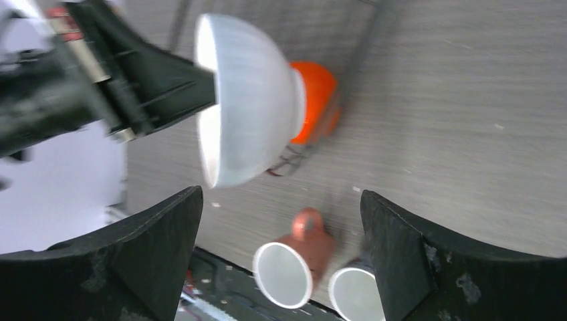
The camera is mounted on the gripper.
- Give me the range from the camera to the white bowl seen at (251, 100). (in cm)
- 17.3 cm
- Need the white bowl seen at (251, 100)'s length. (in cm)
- 10.2 cm
